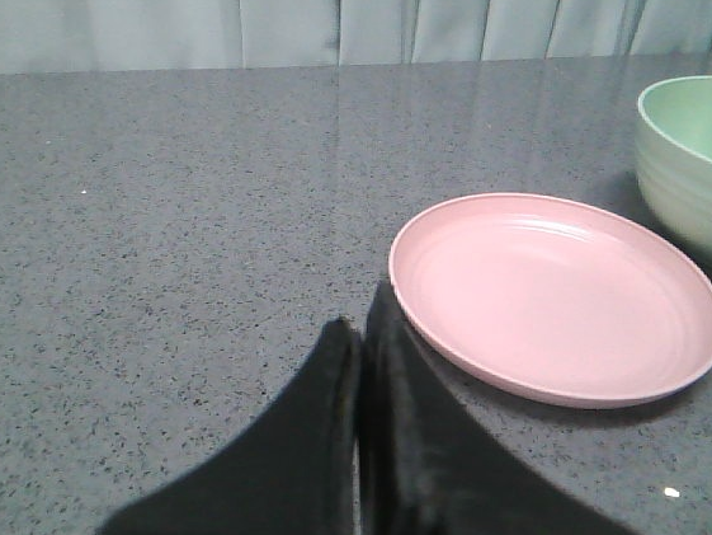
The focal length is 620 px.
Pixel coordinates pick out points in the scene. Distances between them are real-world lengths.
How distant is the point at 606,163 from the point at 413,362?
0.53 metres

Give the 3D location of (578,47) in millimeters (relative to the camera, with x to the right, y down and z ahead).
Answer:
(303, -300, 829)

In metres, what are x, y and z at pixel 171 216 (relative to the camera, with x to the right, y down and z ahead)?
(-0.138, -0.038, 0.469)

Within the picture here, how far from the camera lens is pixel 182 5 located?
70.3cm

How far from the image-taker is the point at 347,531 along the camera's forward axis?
6.7cm

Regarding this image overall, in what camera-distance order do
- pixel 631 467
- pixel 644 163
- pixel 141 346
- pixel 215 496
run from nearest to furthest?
pixel 215 496
pixel 631 467
pixel 141 346
pixel 644 163

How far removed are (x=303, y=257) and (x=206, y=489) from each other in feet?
1.21

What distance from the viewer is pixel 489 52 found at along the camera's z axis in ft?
2.66

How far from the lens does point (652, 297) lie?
399 millimetres

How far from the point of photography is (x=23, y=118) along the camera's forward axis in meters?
0.60

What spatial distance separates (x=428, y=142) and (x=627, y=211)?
0.19 m

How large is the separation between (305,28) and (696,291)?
0.54 m

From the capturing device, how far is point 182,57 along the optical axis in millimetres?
739

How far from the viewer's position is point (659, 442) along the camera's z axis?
0.32 m

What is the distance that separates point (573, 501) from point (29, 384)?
332 mm

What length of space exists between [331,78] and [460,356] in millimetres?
492

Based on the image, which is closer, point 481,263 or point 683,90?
point 481,263

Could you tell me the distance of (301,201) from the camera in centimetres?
49.4

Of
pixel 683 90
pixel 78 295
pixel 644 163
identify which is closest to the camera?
pixel 78 295

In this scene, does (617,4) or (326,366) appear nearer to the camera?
(326,366)

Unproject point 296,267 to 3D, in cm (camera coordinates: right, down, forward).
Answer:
(-4.0, 0.0, 42.3)

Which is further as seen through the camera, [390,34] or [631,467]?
[390,34]

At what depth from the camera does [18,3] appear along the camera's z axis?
671mm
